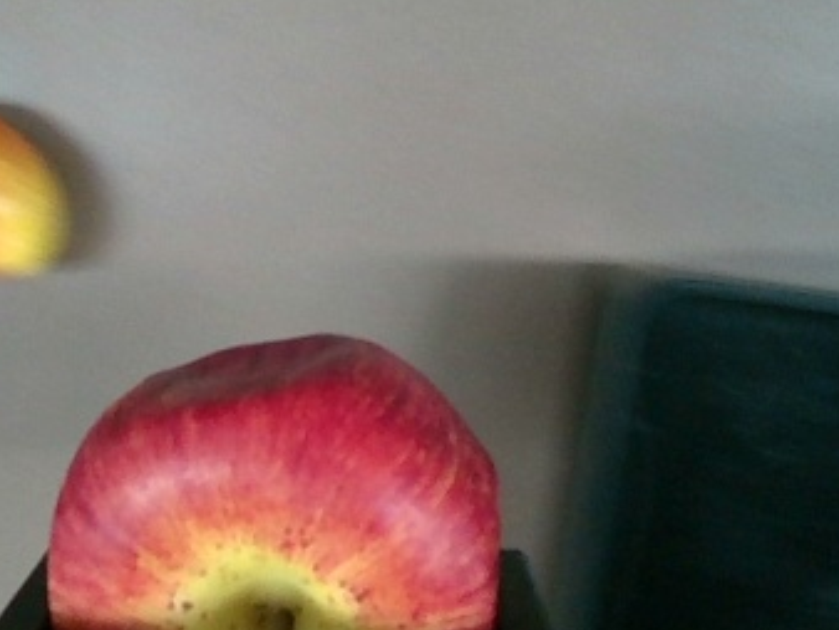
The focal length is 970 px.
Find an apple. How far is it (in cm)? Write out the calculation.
Pixel: (276, 536)
Endpoints: (50, 586), (495, 586)
Apparent span = 495 - 50 = 445 px
Actual span ≈ 6.2 cm
Depth = focal length * actual span / apparent span = 970 * 6.2 / 445 = 13.5 cm
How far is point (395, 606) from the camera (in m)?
0.129
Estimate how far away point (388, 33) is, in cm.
33.6
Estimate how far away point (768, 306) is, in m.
0.331
